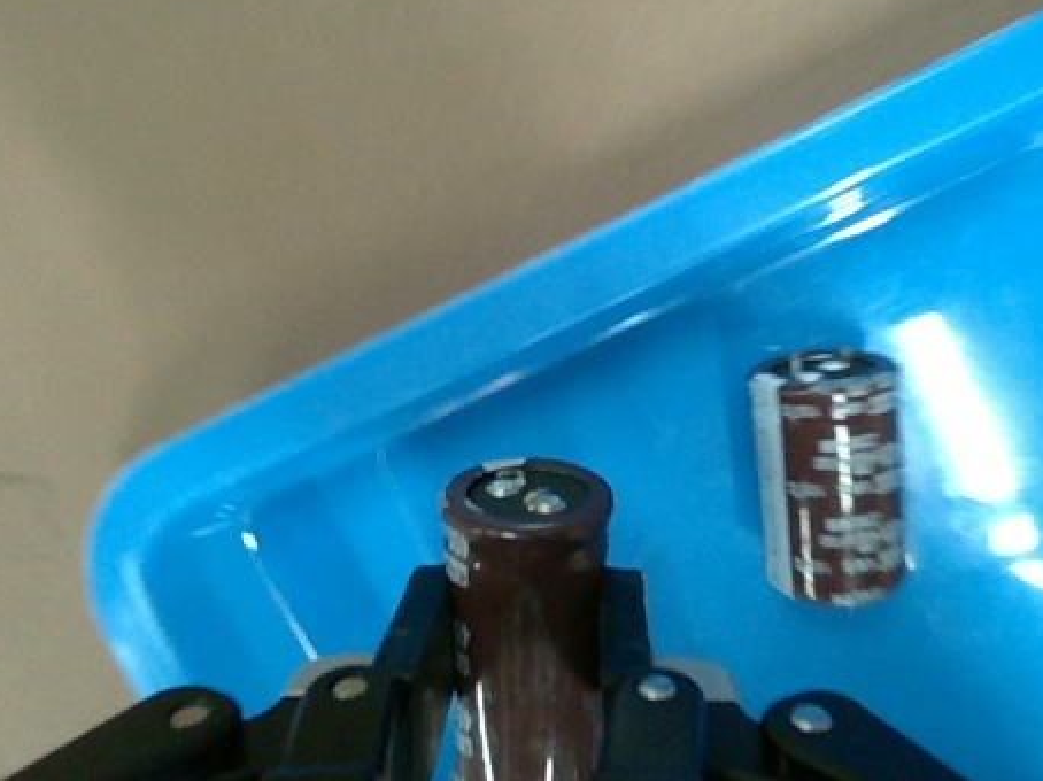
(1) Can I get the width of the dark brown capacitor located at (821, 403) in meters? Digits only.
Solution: 0.027
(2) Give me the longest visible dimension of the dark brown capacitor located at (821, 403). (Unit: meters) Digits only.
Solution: 0.051
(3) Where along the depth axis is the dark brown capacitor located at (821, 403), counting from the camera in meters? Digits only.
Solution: 0.171
